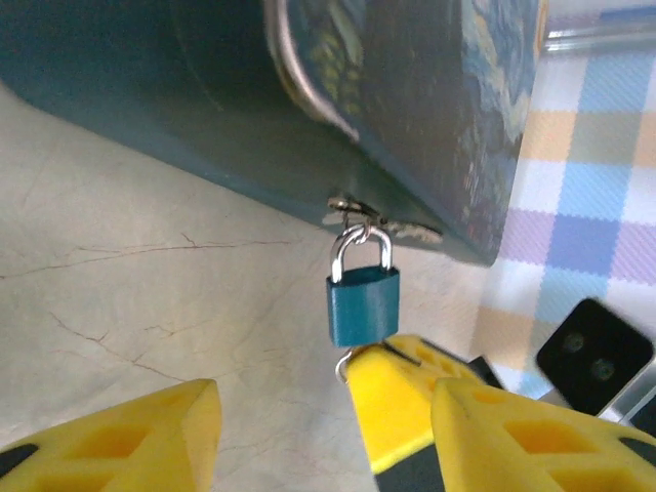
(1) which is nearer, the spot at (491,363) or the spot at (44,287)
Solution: The spot at (44,287).
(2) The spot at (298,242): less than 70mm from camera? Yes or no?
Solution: No.
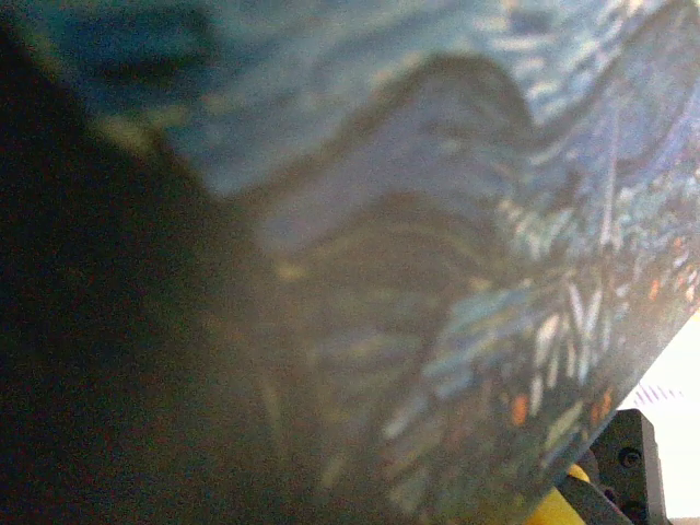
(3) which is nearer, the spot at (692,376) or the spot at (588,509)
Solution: The spot at (588,509).
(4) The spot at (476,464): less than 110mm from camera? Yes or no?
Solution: Yes.
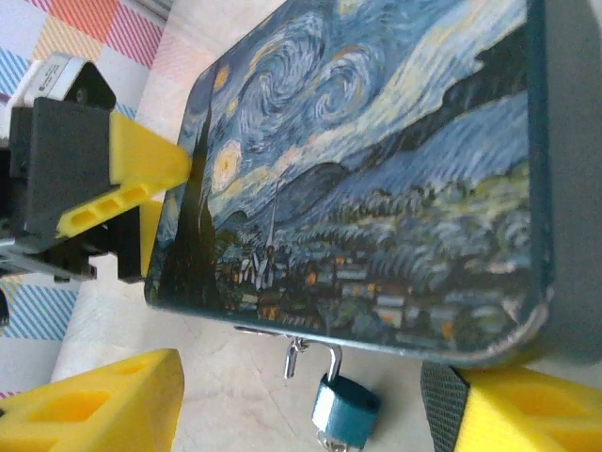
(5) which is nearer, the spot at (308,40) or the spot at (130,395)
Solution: The spot at (130,395).
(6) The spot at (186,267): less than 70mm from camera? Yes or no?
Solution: No.
